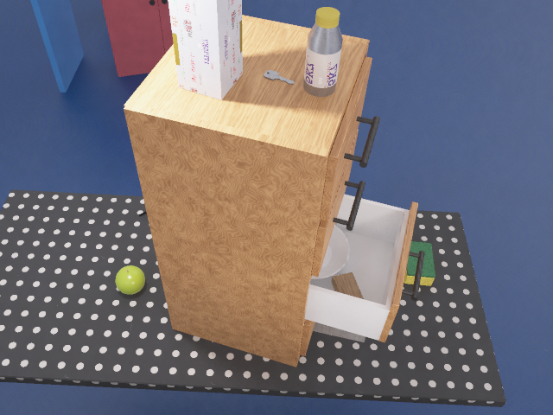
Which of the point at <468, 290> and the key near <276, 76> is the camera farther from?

The point at <468, 290>.

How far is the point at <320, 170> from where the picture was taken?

696 mm.

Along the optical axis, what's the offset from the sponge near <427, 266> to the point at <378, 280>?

-178 mm.

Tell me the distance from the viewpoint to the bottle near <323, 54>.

705 mm.

